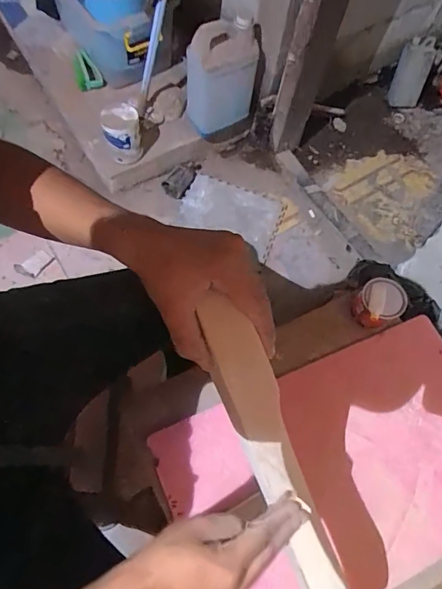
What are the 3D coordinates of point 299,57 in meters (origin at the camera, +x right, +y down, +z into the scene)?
(0.192, -0.580, 1.056)

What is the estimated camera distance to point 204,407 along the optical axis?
2.280ft

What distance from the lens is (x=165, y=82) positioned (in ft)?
4.469

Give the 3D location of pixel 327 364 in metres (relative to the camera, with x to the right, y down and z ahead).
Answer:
(0.182, 0.119, 0.741)

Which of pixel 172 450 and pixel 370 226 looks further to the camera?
pixel 370 226

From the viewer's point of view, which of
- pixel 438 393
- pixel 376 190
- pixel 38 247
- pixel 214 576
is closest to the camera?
pixel 214 576

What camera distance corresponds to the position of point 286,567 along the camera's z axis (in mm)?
608

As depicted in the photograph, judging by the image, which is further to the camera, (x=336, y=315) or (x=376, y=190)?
(x=376, y=190)

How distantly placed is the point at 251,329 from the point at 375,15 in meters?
1.286

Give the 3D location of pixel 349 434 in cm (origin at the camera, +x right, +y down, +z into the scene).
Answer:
(20.7, 22.5, 69.8)

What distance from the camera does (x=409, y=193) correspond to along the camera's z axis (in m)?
1.397

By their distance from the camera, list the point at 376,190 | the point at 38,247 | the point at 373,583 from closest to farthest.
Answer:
the point at 373,583 < the point at 38,247 < the point at 376,190

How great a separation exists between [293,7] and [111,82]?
2.020ft

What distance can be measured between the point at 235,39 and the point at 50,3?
2.329ft

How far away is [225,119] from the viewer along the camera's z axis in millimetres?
1227

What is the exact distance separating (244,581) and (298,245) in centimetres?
106.5

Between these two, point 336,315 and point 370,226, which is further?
point 370,226

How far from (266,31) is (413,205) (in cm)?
67.7

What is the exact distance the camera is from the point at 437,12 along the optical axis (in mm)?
1414

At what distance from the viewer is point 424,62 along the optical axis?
144.2 cm

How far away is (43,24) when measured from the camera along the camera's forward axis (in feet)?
4.613

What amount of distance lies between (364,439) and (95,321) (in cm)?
46.3

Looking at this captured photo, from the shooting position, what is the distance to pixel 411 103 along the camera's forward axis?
1.539m
